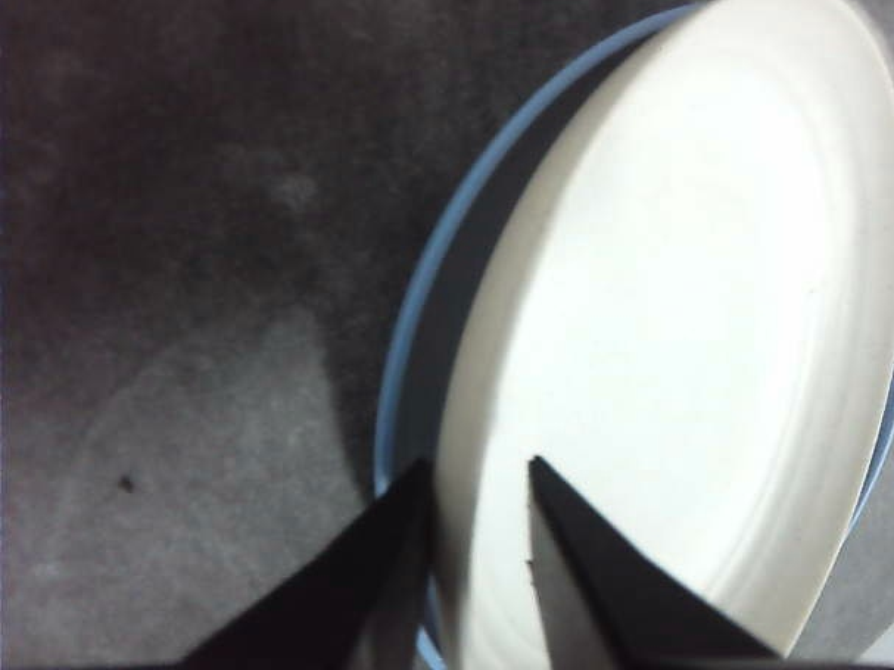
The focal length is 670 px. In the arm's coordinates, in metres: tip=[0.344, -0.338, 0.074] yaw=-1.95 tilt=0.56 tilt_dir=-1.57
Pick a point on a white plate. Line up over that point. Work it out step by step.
White plate: at (682, 330)
Spot straight below the gripper: (391, 413)
Gap right in the image ≈ 0.085 m
Gap up in the image ≈ 0.014 m
Image right, in the arm's axes = (cos(yaw), sin(yaw)) = (cos(-1.95), sin(-1.95)) = (-0.370, -0.929)
Image up, in the arm's axes = (-sin(yaw), cos(yaw)) = (0.929, -0.370)
Move = gap right × image right + gap up × image up = 0.085 × (-0.370, -0.929) + 0.014 × (0.929, -0.370) = (-0.018, -0.084) m
New position = tip + move = (0.344, -0.338) + (-0.018, -0.084) = (0.326, -0.422) m
Distance to move = √((-0.018)² + (-0.084)²) = 0.086 m
Lined up before the move (within 0.02 m)? 0.086 ≥ 0.02, so no
